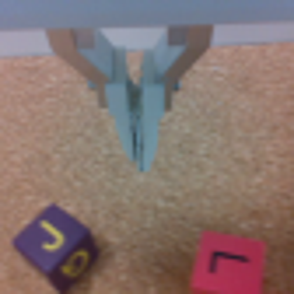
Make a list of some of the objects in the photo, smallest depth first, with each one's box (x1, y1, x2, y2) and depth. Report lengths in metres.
red letter block: [192, 231, 266, 294]; 0.201 m
purple letter block: [14, 203, 98, 290]; 0.216 m

